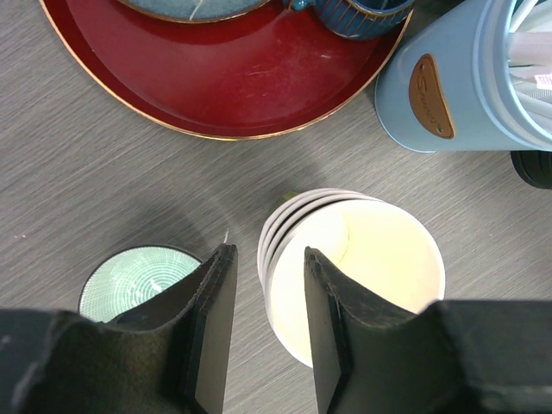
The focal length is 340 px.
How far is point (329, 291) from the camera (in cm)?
9.0
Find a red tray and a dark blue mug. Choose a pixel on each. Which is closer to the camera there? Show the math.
Red tray: at (263, 73), depth ≈ 28.9 cm
Dark blue mug: at (354, 19), depth ≈ 24.3 cm
Depths: 24.3 < 28.9
Closer: dark blue mug
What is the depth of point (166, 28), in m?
0.275
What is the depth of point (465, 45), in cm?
18.0
